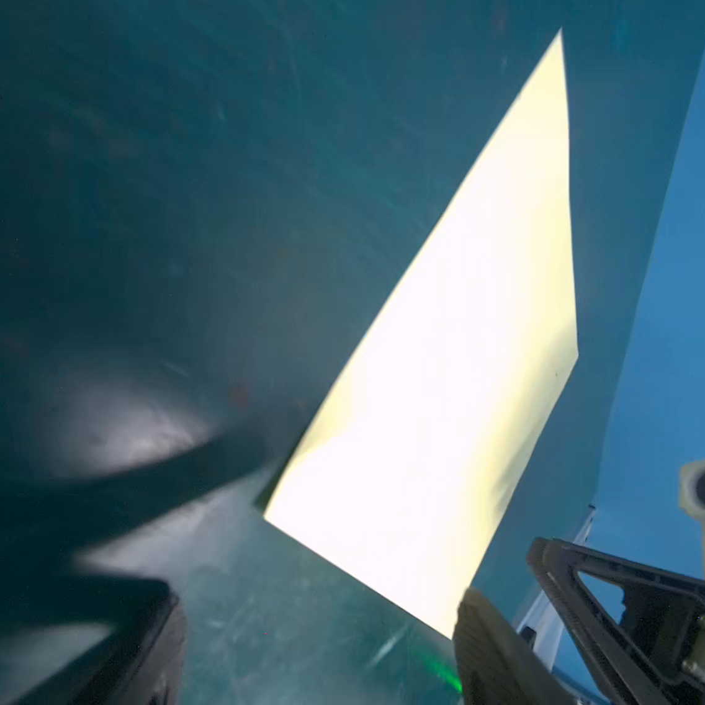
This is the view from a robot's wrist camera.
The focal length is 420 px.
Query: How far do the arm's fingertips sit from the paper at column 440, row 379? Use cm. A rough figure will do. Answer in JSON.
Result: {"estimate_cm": 8}
